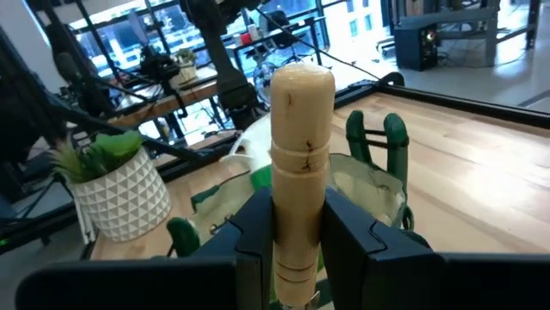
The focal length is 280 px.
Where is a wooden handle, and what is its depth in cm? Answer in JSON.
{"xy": [302, 82], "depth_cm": 7.0}
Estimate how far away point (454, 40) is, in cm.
301.0
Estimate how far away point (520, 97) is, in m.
2.05
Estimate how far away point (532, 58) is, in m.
2.56
